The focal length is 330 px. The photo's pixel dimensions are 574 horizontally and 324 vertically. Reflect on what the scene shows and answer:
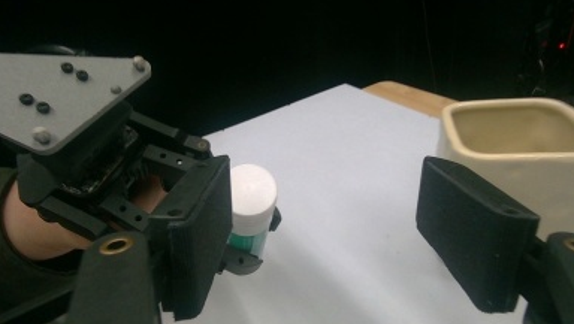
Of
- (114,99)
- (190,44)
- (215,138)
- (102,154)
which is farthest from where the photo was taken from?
(190,44)

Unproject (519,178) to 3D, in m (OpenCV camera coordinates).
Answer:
(0.131, 0.009, 0.181)

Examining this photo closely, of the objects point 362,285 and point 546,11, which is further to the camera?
point 546,11

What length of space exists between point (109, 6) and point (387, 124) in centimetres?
82.2

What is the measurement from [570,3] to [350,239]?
1.99 m

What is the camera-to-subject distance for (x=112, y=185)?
7.07 inches

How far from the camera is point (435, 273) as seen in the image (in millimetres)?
247

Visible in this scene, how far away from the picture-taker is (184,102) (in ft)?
3.49

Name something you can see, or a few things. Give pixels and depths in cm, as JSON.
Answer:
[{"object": "capped glue stick", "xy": [251, 203], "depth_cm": 17.4}]

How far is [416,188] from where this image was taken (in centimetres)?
33.4

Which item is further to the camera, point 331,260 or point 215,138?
point 215,138

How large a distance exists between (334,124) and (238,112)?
750mm

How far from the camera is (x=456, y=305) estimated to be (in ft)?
0.73

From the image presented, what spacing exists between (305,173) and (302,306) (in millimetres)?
175

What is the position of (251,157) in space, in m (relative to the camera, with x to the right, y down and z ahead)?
(-0.047, -0.006, 0.440)

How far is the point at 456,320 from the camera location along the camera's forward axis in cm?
21.5

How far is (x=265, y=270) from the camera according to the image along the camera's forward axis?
27.5 centimetres

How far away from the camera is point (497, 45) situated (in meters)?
1.35
